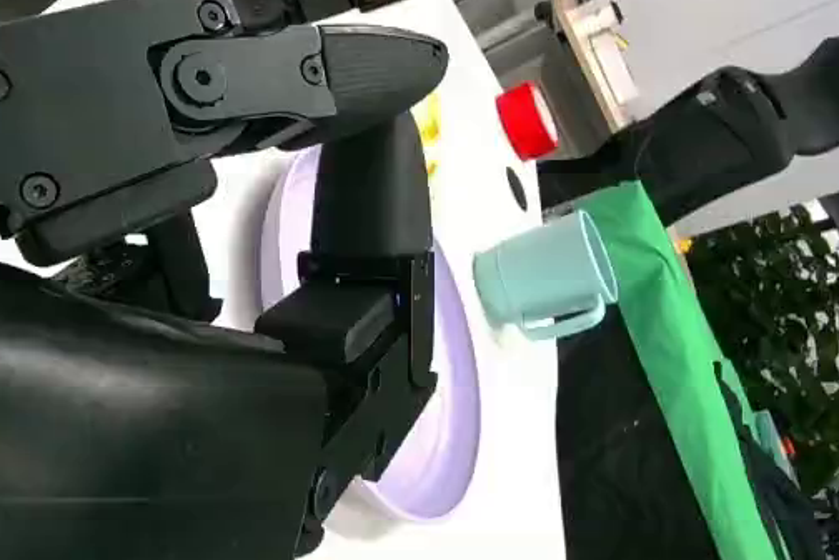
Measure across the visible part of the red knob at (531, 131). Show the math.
True size: about 9.6 cm
Opposite edges: (512, 87), (542, 157)
Size in pixels = sqrt((542 - 512)^2 + (157 - 87)^2) = 76 px
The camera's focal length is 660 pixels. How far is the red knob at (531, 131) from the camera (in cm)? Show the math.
Depth = focal length * true size / size in pixels = 660 * 9.6 / 76 = 83.4 cm
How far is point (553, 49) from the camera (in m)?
1.891
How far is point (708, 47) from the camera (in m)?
1.925
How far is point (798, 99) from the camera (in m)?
1.262
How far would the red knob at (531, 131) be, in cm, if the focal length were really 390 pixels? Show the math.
Depth = focal length * true size / size in pixels = 390 * 9.6 / 76 = 49.3 cm
